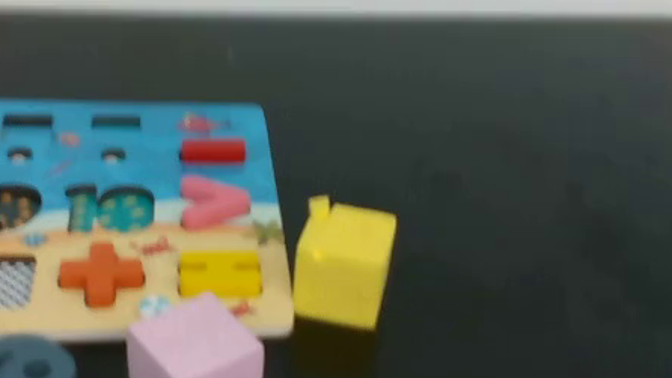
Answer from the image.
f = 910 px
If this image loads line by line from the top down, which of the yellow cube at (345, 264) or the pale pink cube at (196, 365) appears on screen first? The yellow cube.
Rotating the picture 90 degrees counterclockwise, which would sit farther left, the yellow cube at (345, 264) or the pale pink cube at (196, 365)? The yellow cube.
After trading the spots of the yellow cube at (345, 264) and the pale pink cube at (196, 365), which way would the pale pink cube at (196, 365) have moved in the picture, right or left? Right.
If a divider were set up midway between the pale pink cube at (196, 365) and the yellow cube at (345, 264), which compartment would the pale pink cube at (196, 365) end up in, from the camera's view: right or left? Left.
